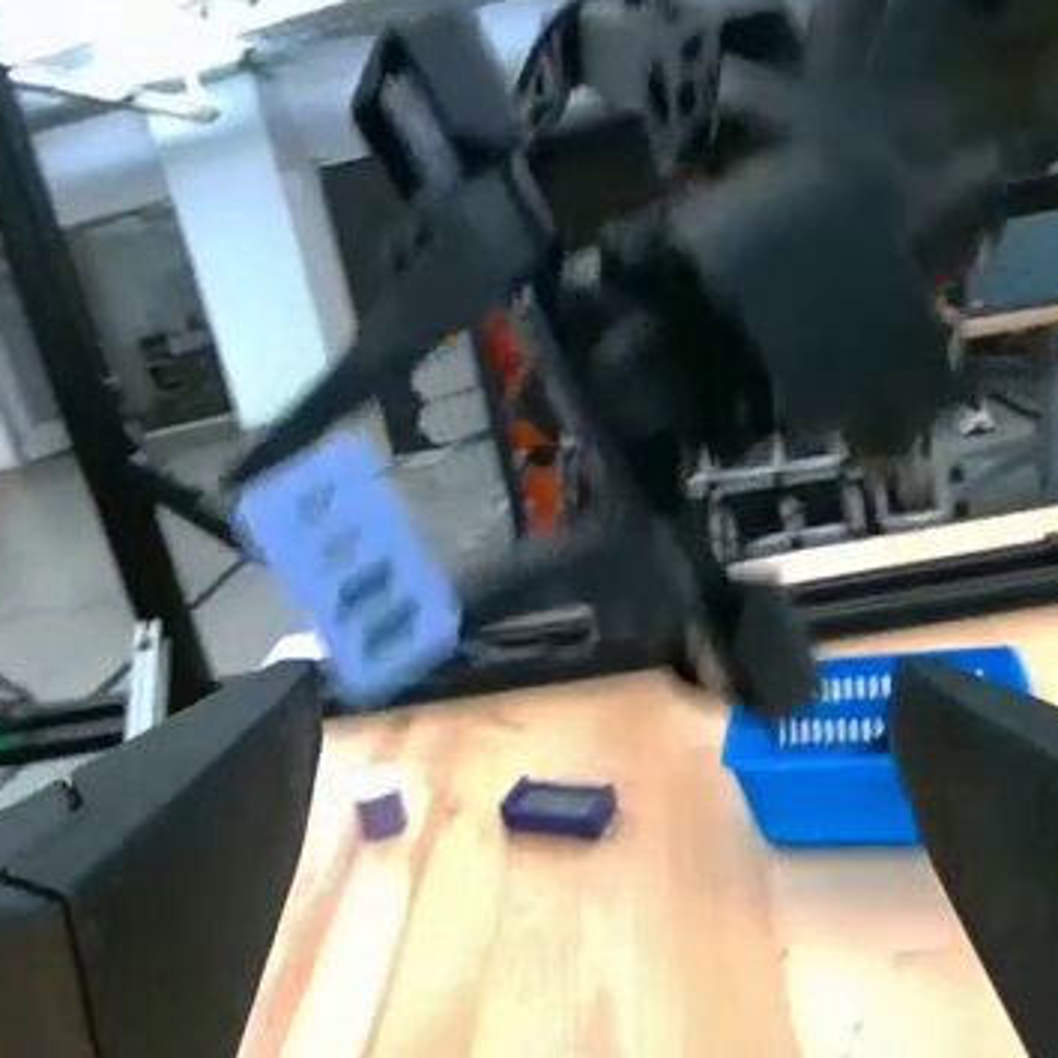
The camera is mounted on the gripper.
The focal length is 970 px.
Q: Let's figure out how wide the block @ column 348, row 572 is.
A: Around 1.1 in.
Q: Longest visible extent of the block @ column 348, row 572?
A: Around 2.0 in.
